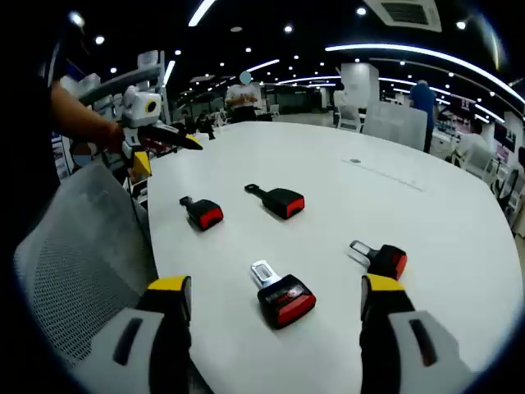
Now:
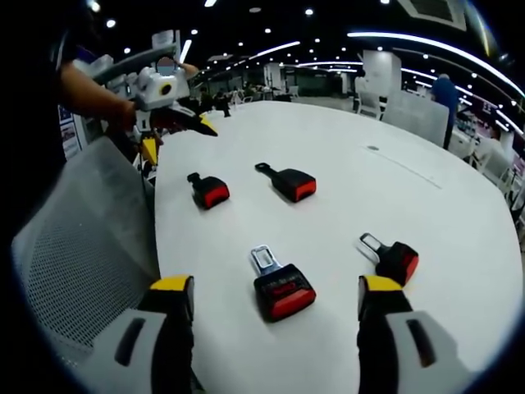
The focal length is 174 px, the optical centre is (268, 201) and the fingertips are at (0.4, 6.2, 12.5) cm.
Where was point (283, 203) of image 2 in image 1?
[274, 221]
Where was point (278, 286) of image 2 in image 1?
[281, 294]
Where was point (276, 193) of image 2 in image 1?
[267, 211]
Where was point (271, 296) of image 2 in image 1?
[275, 305]
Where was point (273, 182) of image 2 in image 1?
[263, 202]
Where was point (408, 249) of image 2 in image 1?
[395, 250]
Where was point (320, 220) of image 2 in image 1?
[310, 233]
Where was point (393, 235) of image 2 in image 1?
[380, 240]
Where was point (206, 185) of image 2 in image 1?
[200, 208]
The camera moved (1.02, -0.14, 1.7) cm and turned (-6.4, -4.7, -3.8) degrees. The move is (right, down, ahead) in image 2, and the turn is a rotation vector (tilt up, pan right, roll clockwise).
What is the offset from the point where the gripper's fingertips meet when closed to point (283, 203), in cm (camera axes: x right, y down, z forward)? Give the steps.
Match in image 1: (274, 221)
Lens distortion: small
Corrected for the turn = (274, 221) rotated by (6.4, 4.7, 3.8) degrees = (288, 202)
Shift in x = 288 - 283 = 5 px, too small to triangulate
Depth: about 27.6 cm
Right of the camera = (x - centre x) * depth / focal length = (283 - 268) * 27.6 / 174 = 2.4 cm
Down from the camera = (y - centre y) * depth / focal length = (203 - 201) * 27.6 / 174 = 0.3 cm
From the fingertips = (right, down, depth) - fingertips = (2.4, 0.3, 27.6) - (0.4, 6.2, 12.5) = (2.0, -5.9, 15.1) cm
Between the fingers? no
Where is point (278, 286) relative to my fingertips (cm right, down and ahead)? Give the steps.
Match in image 1: (281, 294)
Lens distortion: too large to triangulate
Depth: about 14.2 cm
Right of the camera: about 0.9 cm
Down from the camera: about 7.5 cm
From the fingertips = (right, down, depth) - fingertips = (0.9, 7.5, 14.2) - (0.4, 6.2, 12.5) = (0.5, 1.3, 1.7) cm
Between the fingers? no
